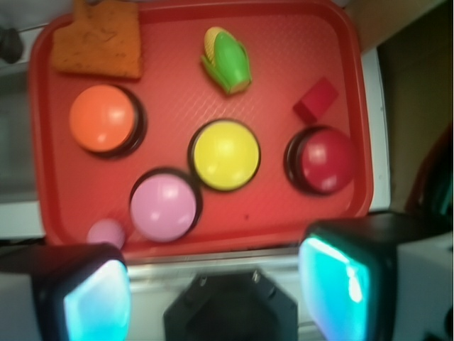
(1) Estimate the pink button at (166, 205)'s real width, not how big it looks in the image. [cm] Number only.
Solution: 7.5
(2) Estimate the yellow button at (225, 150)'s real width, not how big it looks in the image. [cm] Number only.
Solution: 7.4
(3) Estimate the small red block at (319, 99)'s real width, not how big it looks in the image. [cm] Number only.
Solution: 3.2
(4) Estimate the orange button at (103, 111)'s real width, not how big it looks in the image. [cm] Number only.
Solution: 7.1
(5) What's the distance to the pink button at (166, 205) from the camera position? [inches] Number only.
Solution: 9.9
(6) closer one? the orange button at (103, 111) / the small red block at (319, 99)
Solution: orange button
